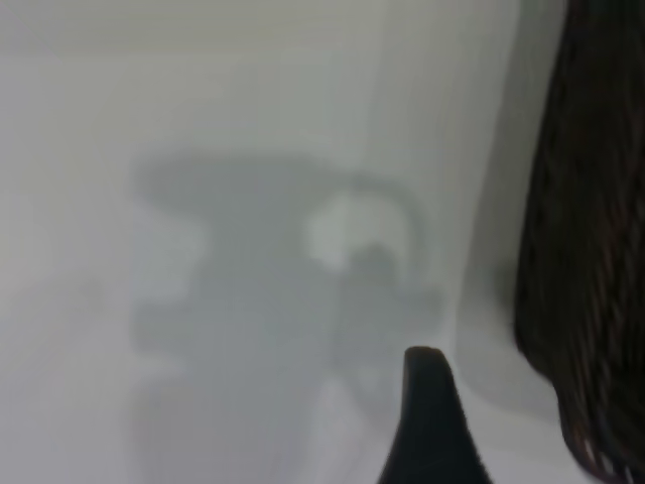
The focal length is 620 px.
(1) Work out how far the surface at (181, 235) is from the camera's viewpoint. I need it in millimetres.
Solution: 316 millimetres from the camera.
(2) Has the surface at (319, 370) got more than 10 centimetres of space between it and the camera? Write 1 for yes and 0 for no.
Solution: 1
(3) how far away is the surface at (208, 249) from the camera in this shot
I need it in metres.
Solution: 0.317 metres, roughly.
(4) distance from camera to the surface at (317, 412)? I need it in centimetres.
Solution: It's about 32.7 centimetres away.
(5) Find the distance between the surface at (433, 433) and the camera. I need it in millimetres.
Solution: About 93 millimetres from the camera.
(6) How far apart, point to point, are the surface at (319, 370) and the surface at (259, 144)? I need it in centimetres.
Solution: Straight line: 12.2 centimetres.
